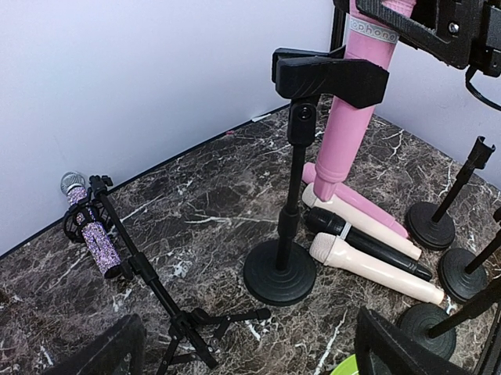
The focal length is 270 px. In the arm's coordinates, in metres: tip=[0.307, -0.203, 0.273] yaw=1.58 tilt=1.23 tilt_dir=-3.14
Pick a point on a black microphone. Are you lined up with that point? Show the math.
Black microphone: at (321, 220)
Going straight down, the gripper lands: below the picture
Offset right in the picture ≈ 0.117 m
Offset up in the picture ≈ 0.234 m
Picture right, in the arm's axes = (cos(yaw), sin(yaw)) = (cos(1.58), sin(1.58)) = (-0.009, 1.000)
Picture up, in the arm's axes = (-sin(yaw), cos(yaw)) = (-1.000, -0.009)
Move = offset right * picture right + offset up * picture up = 0.117 * (-0.009, 1.000) + 0.234 * (-1.000, -0.009) = (-0.235, 0.115) m
New position = tip + move = (0.307, -0.203) + (-0.235, 0.115) = (0.072, -0.088) m
Distance to move = sqrt((-0.235)^2 + 0.115^2) = 0.262 m
Lined up (within 0.02 m)? 0.262 >= 0.02, so no
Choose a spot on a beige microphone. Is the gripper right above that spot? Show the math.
Beige microphone: at (329, 249)
Going straight down, the gripper lands: below the picture
Offset right in the picture ≈ 0.118 m
Offset up in the picture ≈ 0.176 m
Picture right, in the arm's axes = (cos(yaw), sin(yaw)) = (cos(1.58), sin(1.58)) = (-0.009, 1.000)
Picture up, in the arm's axes = (-sin(yaw), cos(yaw)) = (-1.000, -0.009)
Move = offset right * picture right + offset up * picture up = 0.118 * (-0.009, 1.000) + 0.176 * (-1.000, -0.009) = (-0.177, 0.116) m
New position = tip + move = (0.307, -0.203) + (-0.177, 0.116) = (0.130, -0.087) m
Distance to move = sqrt((-0.177)^2 + 0.116^2) = 0.212 m
Lined up (within 0.02 m)? 0.212 >= 0.02, so no
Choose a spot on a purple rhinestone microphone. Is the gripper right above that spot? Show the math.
Purple rhinestone microphone: at (99, 245)
Going straight down, the gripper lands: below the picture
Offset right in the picture ≈ -0.219 m
Offset up in the picture ≈ 0.170 m
Picture right, in the arm's axes = (cos(yaw), sin(yaw)) = (cos(1.58), sin(1.58)) = (-0.009, 1.000)
Picture up, in the arm's axes = (-sin(yaw), cos(yaw)) = (-1.000, -0.009)
Move = offset right * picture right + offset up * picture up = -0.219 * (-0.009, 1.000) + 0.170 * (-1.000, -0.009) = (-0.168, -0.221) m
New position = tip + move = (0.307, -0.203) + (-0.168, -0.221) = (0.139, -0.424) m
Distance to move = sqrt((-0.168)^2 + (-0.221)^2) = 0.278 m
Lined up (within 0.02 m)? 0.278 >= 0.02, so no
